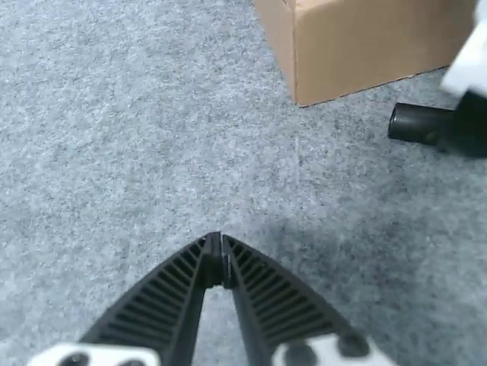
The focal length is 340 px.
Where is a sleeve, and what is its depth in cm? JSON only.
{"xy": [415, 124], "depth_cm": 16.9}
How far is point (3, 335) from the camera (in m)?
0.174
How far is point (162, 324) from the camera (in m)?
0.086
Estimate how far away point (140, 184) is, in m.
0.198
